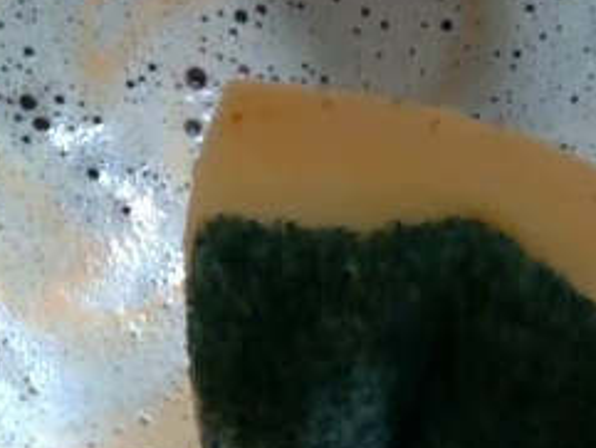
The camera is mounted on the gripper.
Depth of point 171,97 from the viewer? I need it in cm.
15.6

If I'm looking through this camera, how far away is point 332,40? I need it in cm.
15.0

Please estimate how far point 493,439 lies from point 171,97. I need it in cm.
10.5

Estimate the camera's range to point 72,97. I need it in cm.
15.7

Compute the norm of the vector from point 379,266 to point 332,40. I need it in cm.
9.4

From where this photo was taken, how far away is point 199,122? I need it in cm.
15.7

